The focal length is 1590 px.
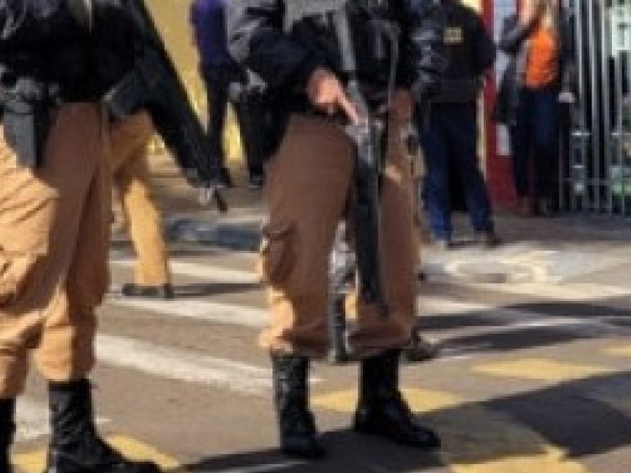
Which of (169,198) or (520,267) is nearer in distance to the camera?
(520,267)

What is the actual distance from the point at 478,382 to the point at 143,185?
2846 millimetres

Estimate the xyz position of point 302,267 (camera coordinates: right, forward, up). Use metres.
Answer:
(-0.04, 4.90, -0.09)

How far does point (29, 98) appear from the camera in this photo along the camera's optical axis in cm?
409

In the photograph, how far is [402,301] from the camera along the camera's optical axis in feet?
16.8

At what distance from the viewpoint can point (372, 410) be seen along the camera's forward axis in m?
5.33

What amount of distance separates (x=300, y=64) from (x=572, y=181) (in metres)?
8.62

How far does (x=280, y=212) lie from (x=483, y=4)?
9.16 meters

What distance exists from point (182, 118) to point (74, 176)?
1.22ft

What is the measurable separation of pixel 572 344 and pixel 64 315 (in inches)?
142

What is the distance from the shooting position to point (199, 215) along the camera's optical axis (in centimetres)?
1279

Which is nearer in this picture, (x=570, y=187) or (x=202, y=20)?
(x=202, y=20)

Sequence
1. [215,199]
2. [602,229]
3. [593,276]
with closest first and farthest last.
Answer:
[215,199], [593,276], [602,229]

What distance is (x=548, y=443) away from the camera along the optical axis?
5.38 m

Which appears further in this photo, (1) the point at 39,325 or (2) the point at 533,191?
(2) the point at 533,191

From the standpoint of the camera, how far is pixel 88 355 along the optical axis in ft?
15.3

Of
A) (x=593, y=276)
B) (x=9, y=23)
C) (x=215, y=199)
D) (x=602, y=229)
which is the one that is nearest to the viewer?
(x=9, y=23)

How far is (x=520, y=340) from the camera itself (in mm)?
7842

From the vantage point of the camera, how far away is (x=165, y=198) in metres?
14.0

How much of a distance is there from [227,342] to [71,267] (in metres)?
3.29

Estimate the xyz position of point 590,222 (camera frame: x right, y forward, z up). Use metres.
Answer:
(2.19, 12.56, 0.11)

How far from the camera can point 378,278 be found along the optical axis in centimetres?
497

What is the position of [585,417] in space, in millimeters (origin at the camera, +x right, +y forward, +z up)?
(967, 5690, -650)
